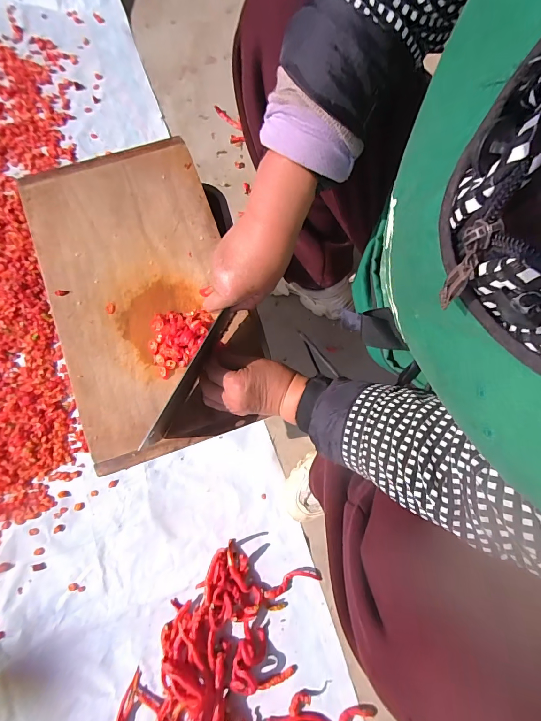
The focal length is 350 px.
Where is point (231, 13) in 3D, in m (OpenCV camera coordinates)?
(-0.100, -0.899, 0.913)

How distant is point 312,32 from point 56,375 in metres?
0.696

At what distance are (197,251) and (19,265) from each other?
50.5 centimetres

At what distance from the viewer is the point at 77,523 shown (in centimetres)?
65.4

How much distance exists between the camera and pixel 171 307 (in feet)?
1.567

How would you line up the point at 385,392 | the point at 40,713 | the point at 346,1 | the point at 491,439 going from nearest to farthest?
the point at 491,439
the point at 346,1
the point at 385,392
the point at 40,713

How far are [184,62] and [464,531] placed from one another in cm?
110.2

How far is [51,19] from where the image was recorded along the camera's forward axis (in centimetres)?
91.2

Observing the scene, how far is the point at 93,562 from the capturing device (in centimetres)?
64.6

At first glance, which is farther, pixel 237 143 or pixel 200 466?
pixel 237 143

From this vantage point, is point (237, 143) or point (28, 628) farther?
point (237, 143)

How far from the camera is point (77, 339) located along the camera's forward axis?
18.16 inches

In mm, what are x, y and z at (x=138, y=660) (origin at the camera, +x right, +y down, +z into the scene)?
(-230, 525, 616)

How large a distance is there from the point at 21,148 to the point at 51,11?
1.413 ft

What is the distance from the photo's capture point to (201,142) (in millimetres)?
814

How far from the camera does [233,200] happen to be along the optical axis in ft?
2.636

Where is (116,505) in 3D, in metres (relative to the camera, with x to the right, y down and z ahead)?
(-0.288, 0.271, 0.660)

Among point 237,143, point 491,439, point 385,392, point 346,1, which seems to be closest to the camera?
point 491,439

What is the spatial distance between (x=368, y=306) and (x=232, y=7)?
103.0 centimetres

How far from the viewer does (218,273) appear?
0.349 m

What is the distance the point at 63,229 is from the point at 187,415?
1.045 feet

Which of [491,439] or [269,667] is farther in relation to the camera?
[269,667]

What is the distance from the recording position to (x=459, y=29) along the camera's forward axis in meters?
0.171
